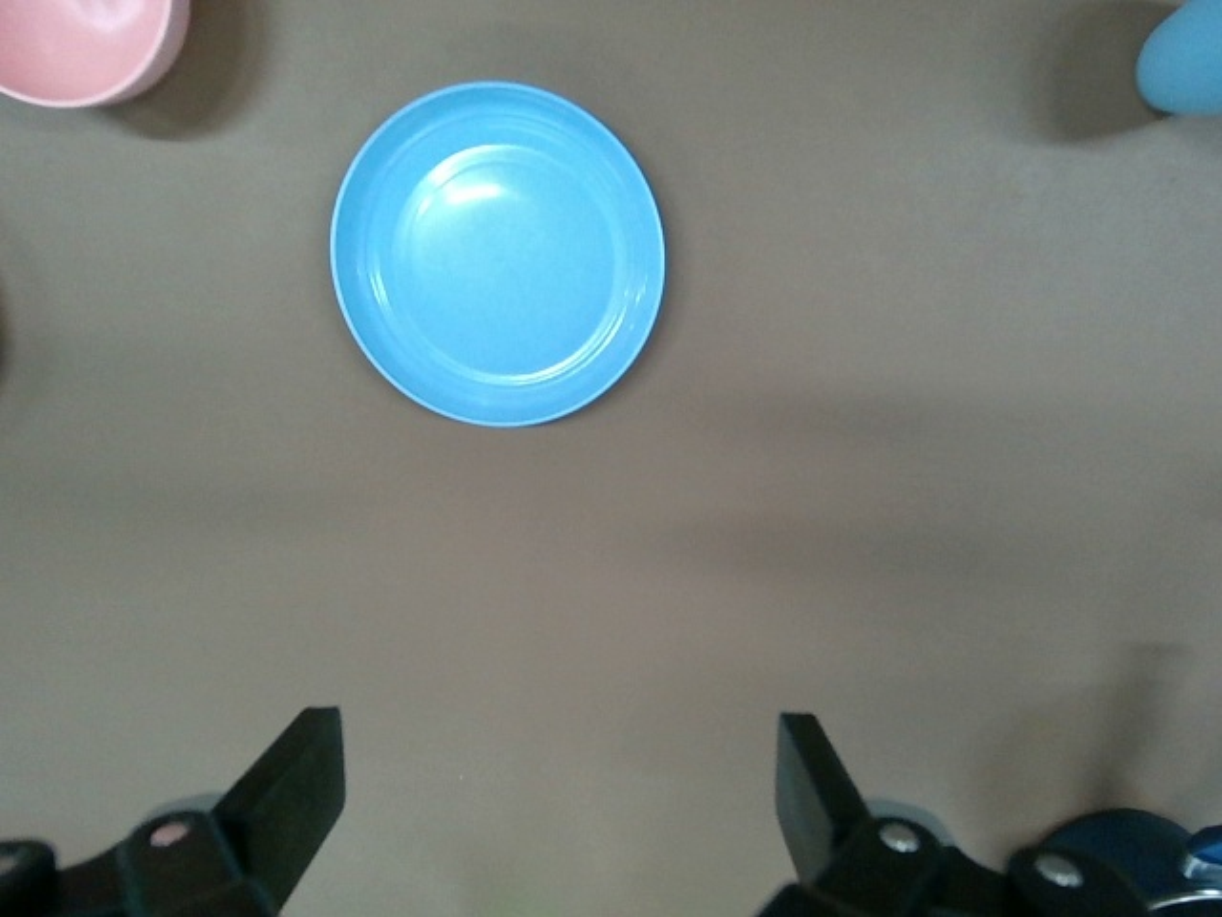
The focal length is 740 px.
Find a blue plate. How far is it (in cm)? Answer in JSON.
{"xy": [499, 256], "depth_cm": 45.3}
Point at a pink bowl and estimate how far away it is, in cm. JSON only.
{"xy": [69, 52], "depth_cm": 41.0}
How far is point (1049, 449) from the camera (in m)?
0.50
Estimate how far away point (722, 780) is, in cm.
56.8
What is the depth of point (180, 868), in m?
0.10
